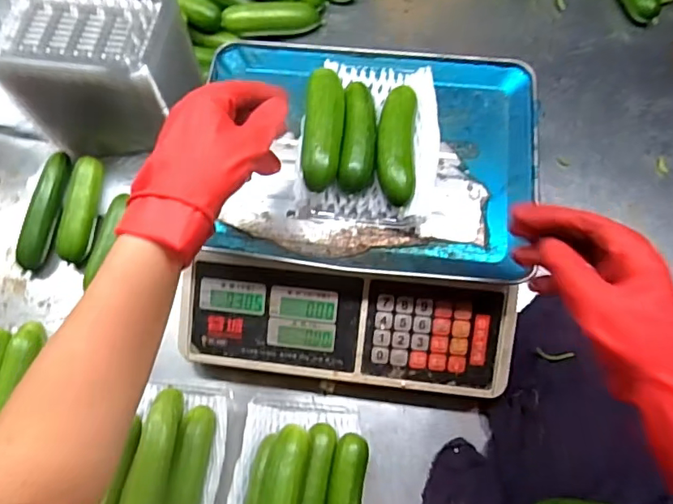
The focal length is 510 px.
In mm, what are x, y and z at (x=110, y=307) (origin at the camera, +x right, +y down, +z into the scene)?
(-133, 33, 293)

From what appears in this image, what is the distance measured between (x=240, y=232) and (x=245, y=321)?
3.47 inches

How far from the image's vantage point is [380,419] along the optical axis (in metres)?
0.514

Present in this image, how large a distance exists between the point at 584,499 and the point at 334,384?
24.5cm

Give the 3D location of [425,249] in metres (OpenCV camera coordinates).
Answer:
(0.080, -0.002, 0.473)

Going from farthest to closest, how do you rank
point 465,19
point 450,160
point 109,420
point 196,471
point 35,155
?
1. point 465,19
2. point 35,155
3. point 450,160
4. point 196,471
5. point 109,420

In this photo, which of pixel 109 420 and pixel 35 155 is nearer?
pixel 109 420

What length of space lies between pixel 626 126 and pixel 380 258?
0.379 metres

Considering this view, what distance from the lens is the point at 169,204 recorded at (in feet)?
0.999

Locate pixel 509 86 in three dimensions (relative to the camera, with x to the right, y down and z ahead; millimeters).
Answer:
(174, -167, 533)

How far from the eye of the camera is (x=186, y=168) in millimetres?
312

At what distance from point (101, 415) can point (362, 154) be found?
295 millimetres

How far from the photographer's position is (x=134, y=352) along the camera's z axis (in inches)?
11.97

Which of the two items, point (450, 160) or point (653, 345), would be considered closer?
point (653, 345)

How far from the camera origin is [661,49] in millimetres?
673

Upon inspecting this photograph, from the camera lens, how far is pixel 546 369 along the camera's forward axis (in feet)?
1.691

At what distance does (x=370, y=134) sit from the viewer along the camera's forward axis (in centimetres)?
46.7

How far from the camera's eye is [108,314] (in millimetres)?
292

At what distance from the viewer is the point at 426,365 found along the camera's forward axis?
1.605ft

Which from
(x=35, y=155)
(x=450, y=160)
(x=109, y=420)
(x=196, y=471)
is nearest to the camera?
(x=109, y=420)

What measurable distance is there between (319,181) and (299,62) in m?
0.169

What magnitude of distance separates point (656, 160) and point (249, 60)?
1.565 ft

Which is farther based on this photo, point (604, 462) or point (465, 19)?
point (465, 19)
